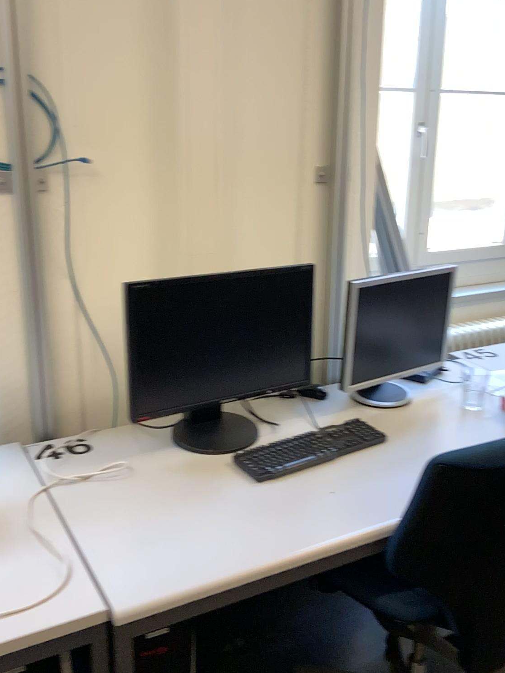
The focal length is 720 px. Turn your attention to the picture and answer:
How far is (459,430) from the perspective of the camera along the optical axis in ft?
6.89

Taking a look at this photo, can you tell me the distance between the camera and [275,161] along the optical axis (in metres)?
2.27

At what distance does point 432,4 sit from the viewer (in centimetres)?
301

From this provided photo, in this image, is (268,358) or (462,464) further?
(268,358)

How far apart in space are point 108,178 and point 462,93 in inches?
75.8

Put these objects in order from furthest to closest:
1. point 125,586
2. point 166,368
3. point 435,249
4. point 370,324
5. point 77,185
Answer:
1. point 435,249
2. point 370,324
3. point 77,185
4. point 166,368
5. point 125,586

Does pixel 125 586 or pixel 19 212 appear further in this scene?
pixel 19 212

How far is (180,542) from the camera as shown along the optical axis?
60.8 inches

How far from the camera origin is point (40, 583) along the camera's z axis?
1.41m

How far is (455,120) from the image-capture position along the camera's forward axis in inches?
129

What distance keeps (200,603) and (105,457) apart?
0.58m

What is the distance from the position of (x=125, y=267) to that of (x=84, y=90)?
0.50m

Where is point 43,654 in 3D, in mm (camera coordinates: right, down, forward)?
(-380, 581, 1348)

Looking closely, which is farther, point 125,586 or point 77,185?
point 77,185

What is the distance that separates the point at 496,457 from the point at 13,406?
1.30 metres

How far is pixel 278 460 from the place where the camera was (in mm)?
1884

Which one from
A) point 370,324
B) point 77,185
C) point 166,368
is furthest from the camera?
point 370,324

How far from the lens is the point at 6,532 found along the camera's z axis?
1579mm

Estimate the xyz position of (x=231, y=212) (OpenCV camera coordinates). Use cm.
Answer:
(-7, -38, 222)

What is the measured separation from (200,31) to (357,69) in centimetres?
56

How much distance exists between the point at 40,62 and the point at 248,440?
1.13 meters

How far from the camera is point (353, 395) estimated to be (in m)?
2.29

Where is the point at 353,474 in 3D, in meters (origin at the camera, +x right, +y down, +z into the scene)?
(0.26, 0.35, 1.85)
